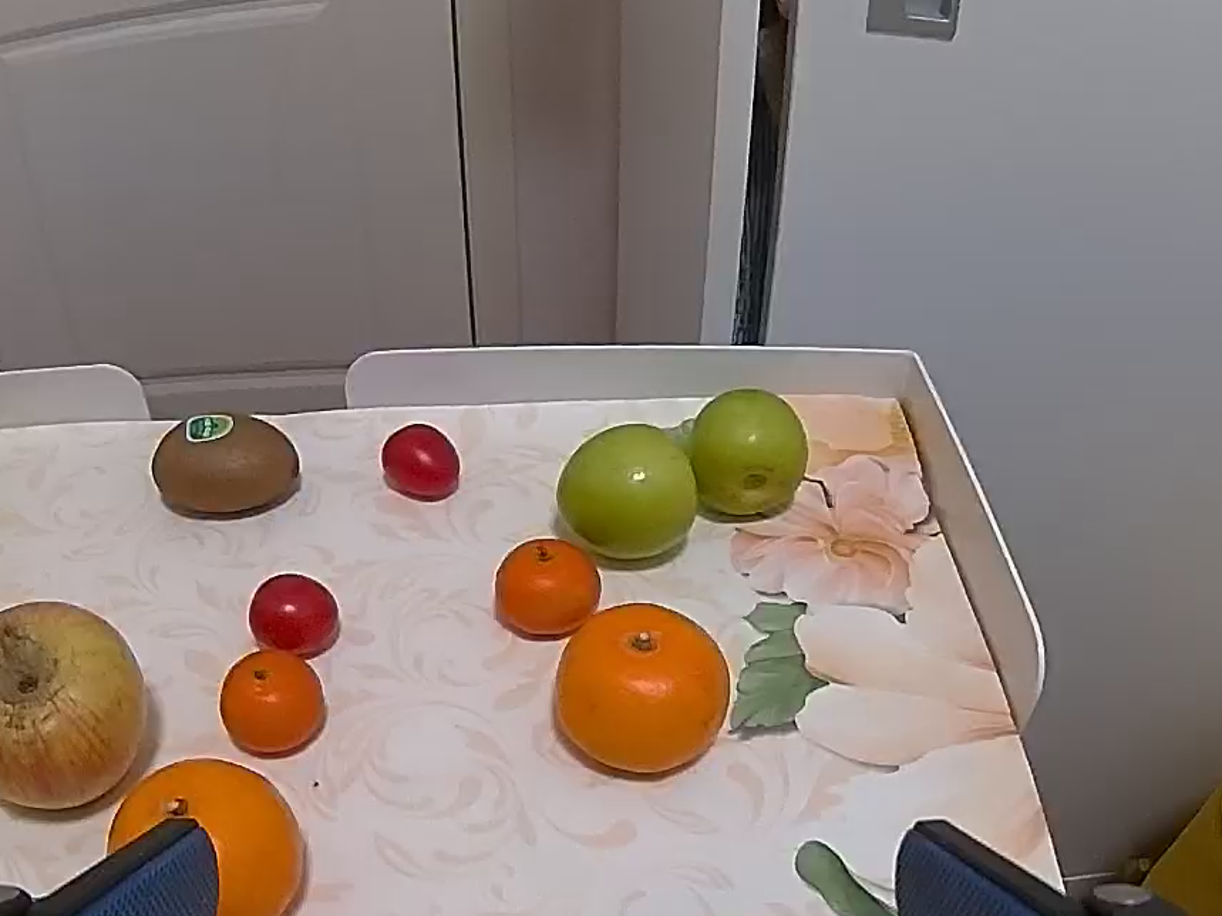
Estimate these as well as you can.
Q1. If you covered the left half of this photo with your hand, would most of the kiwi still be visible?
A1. no

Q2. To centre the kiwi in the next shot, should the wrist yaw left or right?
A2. left

